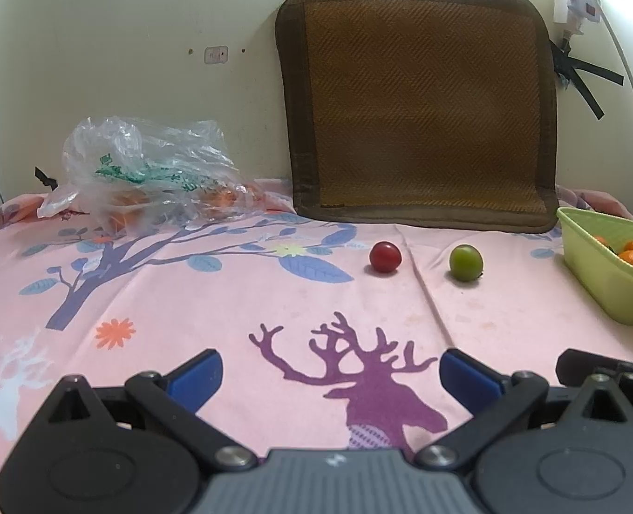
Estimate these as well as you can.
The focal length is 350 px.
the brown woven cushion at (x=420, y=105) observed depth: 408 millimeters.
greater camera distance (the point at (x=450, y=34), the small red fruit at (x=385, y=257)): The point at (x=450, y=34).
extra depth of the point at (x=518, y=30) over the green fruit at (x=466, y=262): 79 millimeters.
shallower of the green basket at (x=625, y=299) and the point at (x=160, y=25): The green basket at (x=625, y=299).
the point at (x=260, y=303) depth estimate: 243 millimeters.
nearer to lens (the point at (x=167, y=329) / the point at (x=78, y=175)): The point at (x=167, y=329).
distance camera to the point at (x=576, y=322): 207 millimeters.
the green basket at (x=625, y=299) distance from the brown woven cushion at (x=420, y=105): 335 millimeters.
